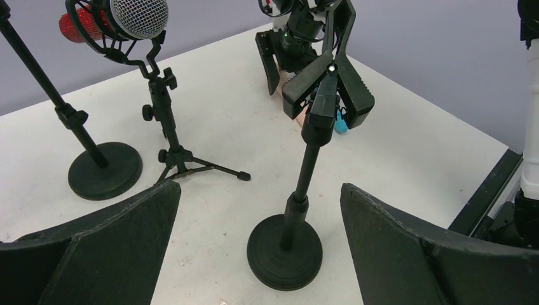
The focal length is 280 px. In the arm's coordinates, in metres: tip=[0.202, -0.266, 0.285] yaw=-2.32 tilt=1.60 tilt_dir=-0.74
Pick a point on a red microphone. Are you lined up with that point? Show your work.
Red microphone: at (83, 17)
Going straight down, the gripper lands: below the image
Offset right in the image ~ -0.183 m
Offset up in the image ~ 0.197 m
Image right, in the arm's axes = (cos(yaw), sin(yaw)) = (cos(-2.32), sin(-2.32)) = (-0.681, -0.732)
Image up, in the arm's axes = (-sin(yaw), cos(yaw)) = (0.732, -0.681)
Move = offset right * image right + offset up * image up = -0.183 * (-0.681, -0.732) + 0.197 * (0.732, -0.681) = (0.269, 0.000) m
New position = tip + move = (0.202, -0.266) + (0.269, 0.000) = (0.471, -0.266) m
Distance to move = sqrt(0.269**2 + 0.000**2) = 0.269 m
Lined up (within 0.02 m)? 0.269 >= 0.02, so no
